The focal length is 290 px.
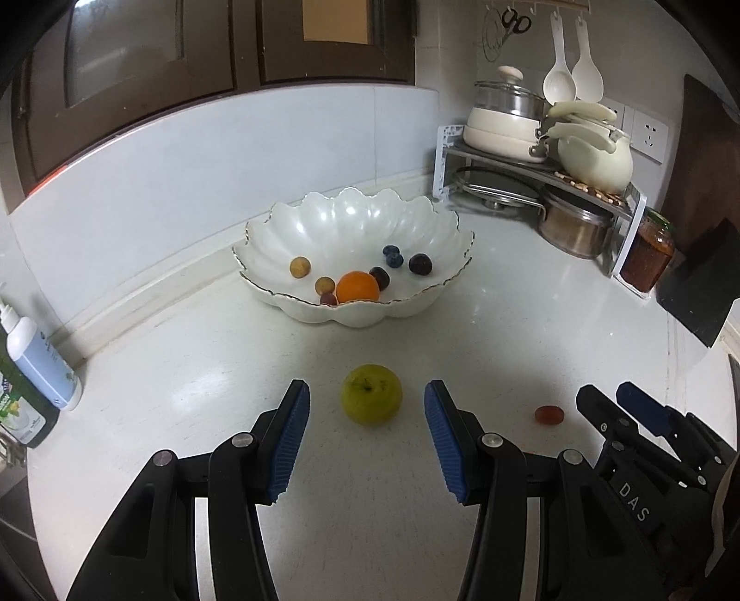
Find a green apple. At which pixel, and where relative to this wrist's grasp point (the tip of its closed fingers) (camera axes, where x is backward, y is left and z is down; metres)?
(371,393), offset (-0.071, -0.003, 0.023)

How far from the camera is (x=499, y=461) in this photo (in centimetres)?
6.5

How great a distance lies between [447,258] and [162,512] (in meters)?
0.350

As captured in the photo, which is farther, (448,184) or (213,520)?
(448,184)

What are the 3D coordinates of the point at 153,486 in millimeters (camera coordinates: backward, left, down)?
(-50, 57, 46)

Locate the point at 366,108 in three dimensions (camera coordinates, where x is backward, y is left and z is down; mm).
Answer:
(-393, 2, -350)

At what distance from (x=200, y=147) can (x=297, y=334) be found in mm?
275

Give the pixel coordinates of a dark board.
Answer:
(703,287)

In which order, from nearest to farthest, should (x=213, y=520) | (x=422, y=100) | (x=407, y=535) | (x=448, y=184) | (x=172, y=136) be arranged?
(x=213, y=520) → (x=407, y=535) → (x=172, y=136) → (x=422, y=100) → (x=448, y=184)

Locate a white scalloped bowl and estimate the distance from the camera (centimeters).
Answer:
(277, 227), 38.1 centimeters

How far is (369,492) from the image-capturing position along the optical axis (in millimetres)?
182

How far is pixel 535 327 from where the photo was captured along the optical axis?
29.8 centimetres

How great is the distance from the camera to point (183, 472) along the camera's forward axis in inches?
2.46

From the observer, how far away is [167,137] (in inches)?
9.16

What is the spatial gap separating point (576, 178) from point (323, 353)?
516 millimetres

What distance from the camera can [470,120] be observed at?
430 millimetres

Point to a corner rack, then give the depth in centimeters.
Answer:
(544, 171), 39.1 centimeters

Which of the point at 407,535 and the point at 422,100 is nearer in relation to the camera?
the point at 407,535

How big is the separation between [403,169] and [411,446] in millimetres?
522

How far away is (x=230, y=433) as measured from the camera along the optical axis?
21.3cm

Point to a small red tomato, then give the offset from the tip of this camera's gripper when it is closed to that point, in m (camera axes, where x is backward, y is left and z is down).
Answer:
(550, 414), offset (-0.075, -0.164, 0.055)

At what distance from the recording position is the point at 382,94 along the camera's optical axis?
1.287ft
